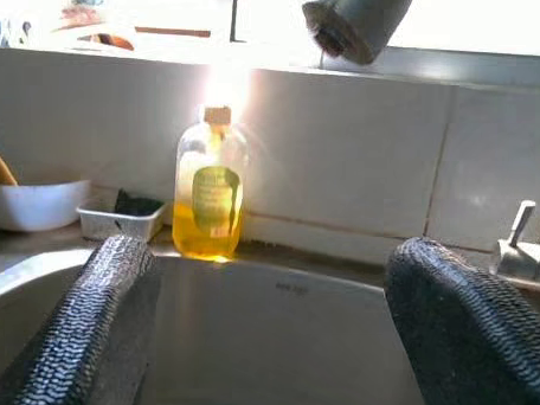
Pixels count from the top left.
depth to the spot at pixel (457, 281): 3.3 inches
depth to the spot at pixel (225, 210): 18.0 inches
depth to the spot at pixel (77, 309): 2.6 inches
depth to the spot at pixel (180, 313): 18.5 inches
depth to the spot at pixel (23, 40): 29.7 inches
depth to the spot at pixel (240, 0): 22.0 inches
